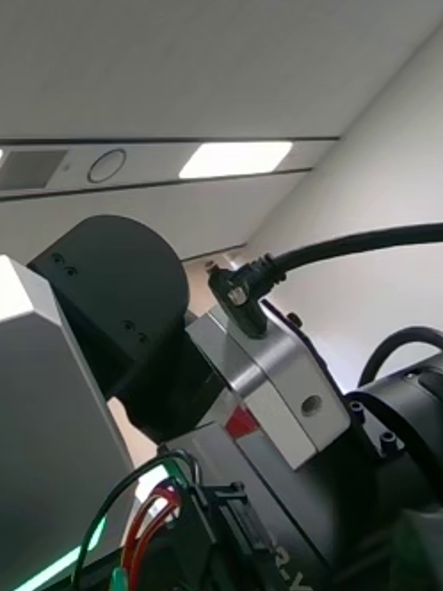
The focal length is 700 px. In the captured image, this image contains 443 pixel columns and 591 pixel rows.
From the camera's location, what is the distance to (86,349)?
1.426ft

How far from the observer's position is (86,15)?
245.9 centimetres

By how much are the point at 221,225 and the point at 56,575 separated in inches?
198.56

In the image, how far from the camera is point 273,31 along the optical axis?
11.374 ft

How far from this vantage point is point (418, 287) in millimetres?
5074

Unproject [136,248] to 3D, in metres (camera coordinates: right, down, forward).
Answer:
(-0.058, -0.033, 0.475)

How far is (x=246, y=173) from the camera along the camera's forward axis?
4784 millimetres

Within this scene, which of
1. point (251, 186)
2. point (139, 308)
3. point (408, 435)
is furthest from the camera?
point (251, 186)

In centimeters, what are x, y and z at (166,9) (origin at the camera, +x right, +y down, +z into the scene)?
(-22.6, -117.9, 275.4)

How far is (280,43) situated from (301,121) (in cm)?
110.2

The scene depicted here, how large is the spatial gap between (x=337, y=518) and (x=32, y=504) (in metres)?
0.138

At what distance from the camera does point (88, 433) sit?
33.6cm

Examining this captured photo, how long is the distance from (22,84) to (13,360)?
8.102 feet

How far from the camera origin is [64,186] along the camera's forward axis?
3392 mm

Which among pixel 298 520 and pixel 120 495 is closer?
pixel 298 520

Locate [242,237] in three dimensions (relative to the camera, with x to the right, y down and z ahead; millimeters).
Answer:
(174, -495, 5892)

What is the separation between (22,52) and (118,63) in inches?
20.92

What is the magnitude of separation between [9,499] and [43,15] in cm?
233.0

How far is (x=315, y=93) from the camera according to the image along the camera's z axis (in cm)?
444.8

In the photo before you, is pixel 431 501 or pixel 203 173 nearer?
pixel 431 501

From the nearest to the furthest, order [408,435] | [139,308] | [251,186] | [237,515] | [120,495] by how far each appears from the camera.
[237,515] < [408,435] < [120,495] < [139,308] < [251,186]

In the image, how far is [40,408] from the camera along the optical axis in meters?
0.319
